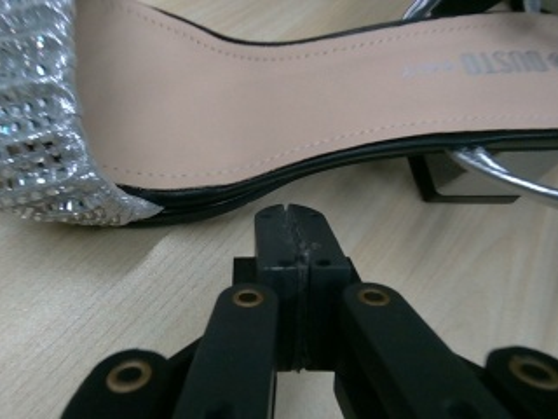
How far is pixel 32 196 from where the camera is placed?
91 mm

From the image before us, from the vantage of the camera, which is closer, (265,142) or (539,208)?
(265,142)

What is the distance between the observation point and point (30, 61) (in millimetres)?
87

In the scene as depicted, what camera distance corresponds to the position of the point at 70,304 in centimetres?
10.0

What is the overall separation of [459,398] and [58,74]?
10.2cm

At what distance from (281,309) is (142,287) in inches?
1.99

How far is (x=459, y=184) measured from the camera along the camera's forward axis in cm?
15.4

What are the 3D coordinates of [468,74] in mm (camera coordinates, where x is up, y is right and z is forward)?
(43, 60, 123)

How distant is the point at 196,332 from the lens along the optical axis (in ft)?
0.35

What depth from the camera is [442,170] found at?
154 mm

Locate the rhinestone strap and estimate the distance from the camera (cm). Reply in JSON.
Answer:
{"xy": [18, 112], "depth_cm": 8.6}

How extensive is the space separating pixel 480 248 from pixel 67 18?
0.16 meters

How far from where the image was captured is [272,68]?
0.14m

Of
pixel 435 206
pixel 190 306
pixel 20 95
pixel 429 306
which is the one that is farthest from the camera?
pixel 435 206

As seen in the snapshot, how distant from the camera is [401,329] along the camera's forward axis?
0.06 meters

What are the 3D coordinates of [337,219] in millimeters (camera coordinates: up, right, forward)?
(-3, 21, 138)

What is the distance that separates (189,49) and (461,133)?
102 mm

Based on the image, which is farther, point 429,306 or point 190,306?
point 429,306
